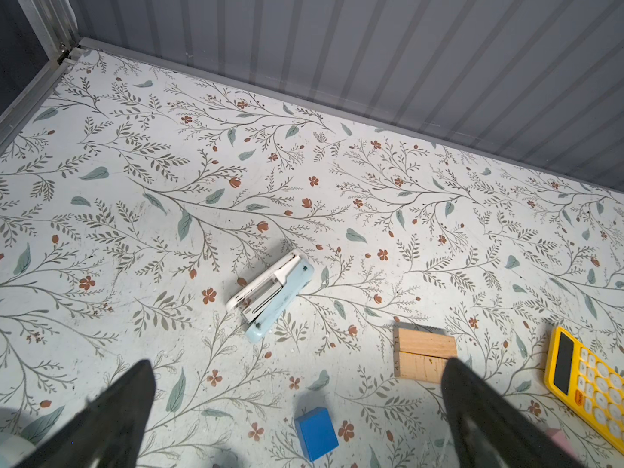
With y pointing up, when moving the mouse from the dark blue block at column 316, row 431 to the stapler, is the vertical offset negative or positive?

positive

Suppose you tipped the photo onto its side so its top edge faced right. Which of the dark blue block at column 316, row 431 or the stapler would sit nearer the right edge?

the stapler

